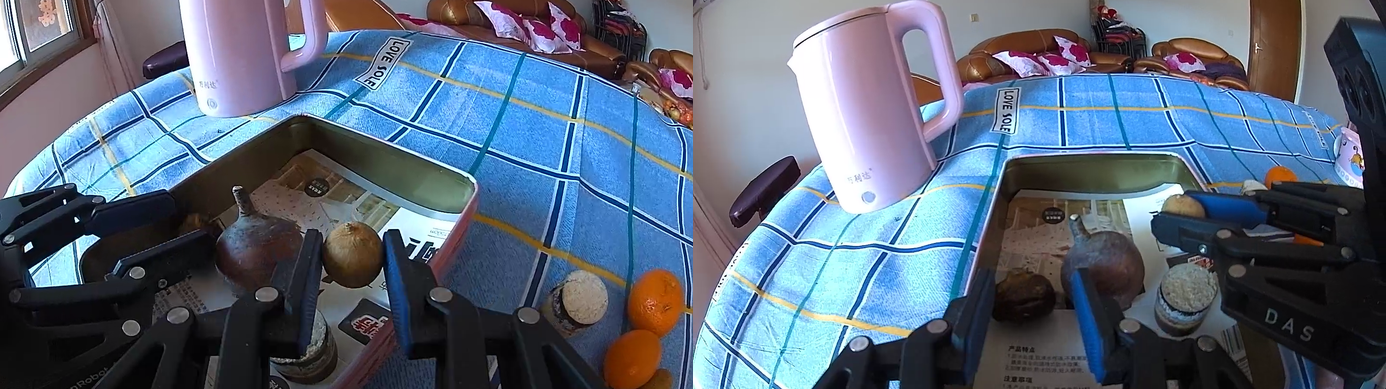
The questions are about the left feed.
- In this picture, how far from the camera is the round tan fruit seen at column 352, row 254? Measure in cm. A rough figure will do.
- Close to 11 centimetres.
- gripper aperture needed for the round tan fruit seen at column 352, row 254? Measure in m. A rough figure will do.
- Around 0.02 metres, I'd say.
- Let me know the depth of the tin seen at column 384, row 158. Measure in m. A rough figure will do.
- Estimated at 0.19 metres.
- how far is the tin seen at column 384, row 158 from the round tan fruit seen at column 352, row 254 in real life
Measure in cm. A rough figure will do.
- Roughly 10 centimetres.
